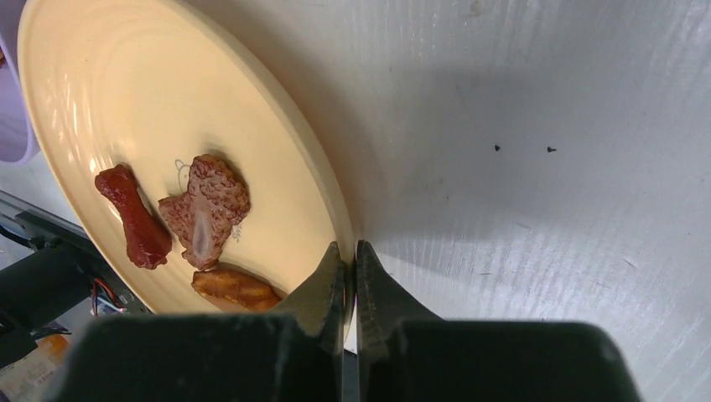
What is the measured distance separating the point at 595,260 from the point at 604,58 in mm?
62

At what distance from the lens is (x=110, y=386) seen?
30 mm

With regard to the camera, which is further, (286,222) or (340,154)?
(286,222)

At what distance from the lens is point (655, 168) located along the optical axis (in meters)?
0.094

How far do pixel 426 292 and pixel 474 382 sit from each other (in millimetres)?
132

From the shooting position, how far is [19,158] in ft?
0.797

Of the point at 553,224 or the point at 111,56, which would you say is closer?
the point at 553,224

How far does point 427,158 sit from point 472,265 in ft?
0.151

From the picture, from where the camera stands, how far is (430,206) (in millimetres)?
135

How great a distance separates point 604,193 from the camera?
10.3cm

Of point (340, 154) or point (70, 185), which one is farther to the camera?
point (70, 185)

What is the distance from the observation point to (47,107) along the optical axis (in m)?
0.192

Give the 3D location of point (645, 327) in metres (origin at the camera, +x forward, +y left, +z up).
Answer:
(0.117, -0.095, -0.040)

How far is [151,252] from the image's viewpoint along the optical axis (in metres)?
0.212

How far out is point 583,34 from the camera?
8.8cm

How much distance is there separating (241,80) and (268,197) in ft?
0.168

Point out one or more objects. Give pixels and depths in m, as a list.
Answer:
- yellow plate (168, 75): 0.156 m

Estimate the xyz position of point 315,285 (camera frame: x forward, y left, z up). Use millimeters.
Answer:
(94, 11, -21)
